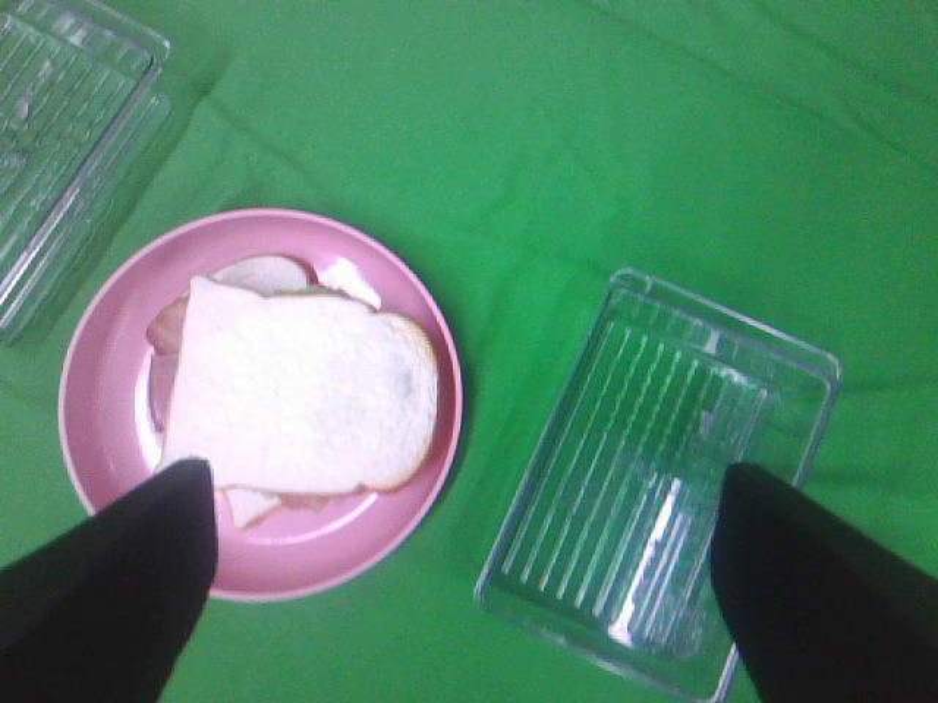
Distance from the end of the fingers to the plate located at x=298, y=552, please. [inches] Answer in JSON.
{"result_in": 11.9}
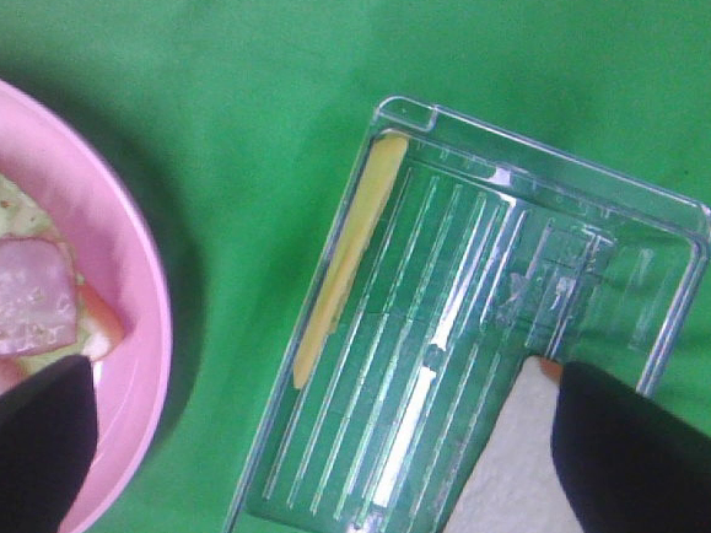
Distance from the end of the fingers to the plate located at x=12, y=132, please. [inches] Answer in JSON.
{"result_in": 7.0}
